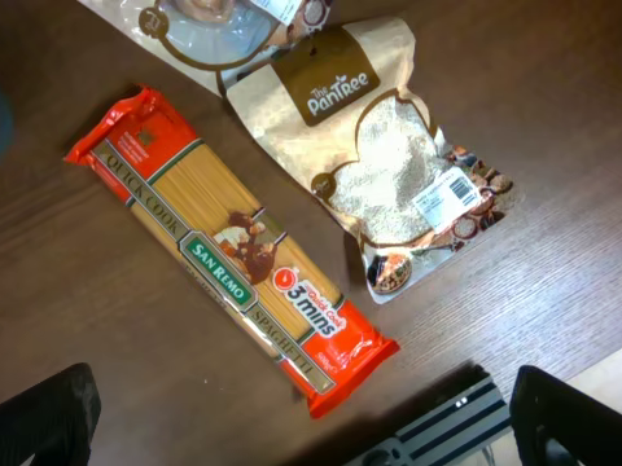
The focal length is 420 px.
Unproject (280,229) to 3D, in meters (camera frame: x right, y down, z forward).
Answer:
(-0.026, -0.003, 0.358)

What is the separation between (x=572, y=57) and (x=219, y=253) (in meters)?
0.361

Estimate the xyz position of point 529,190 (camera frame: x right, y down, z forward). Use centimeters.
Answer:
(20.3, -3.9, 39.2)

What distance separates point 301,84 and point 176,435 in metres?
0.337

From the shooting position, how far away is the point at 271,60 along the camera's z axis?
35.9 cm

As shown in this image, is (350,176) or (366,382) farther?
(366,382)

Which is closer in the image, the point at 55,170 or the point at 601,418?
the point at 601,418

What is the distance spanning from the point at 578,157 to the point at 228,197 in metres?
0.323

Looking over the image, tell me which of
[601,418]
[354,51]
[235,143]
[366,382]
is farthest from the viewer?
[366,382]

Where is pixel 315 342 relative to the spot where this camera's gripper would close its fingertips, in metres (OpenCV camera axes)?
(0.005, 0.058, 0.263)

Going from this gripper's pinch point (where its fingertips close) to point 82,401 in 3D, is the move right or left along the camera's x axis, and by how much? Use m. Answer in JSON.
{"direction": "left", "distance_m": 0.048}

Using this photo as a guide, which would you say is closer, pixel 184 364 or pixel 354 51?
pixel 354 51

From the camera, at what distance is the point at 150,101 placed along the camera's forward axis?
13.33 inches

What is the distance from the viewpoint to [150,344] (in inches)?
14.98

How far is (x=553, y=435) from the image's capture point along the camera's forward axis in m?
0.080

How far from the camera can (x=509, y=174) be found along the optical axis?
38.9 centimetres

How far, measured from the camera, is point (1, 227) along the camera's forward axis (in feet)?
1.188

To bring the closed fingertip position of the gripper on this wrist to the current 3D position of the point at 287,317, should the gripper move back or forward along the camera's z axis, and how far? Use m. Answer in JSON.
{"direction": "forward", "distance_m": 0.260}

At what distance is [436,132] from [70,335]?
14.75 inches

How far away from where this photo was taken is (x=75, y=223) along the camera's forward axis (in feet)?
1.201

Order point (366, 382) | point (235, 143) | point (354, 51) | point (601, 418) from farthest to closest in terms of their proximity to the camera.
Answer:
point (366, 382) → point (235, 143) → point (354, 51) → point (601, 418)

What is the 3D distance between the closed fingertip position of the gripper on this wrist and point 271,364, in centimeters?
31.0

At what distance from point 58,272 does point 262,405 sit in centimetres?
22.0

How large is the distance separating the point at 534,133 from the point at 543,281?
139 mm

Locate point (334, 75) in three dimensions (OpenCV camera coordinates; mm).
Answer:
(20, -130, 347)

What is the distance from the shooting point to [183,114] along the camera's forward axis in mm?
364

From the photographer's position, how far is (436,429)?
0.386m
